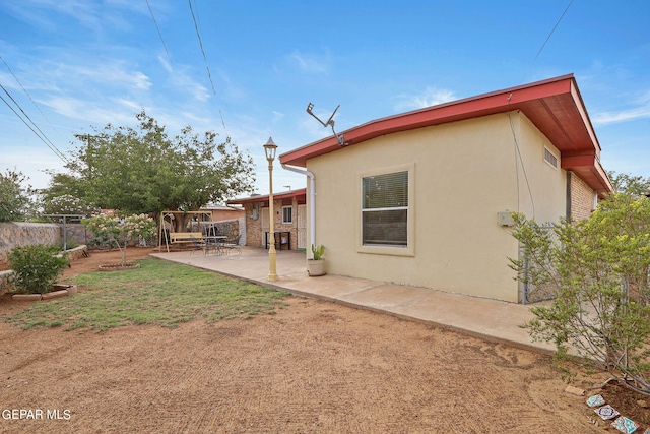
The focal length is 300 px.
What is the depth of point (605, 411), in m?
1.939
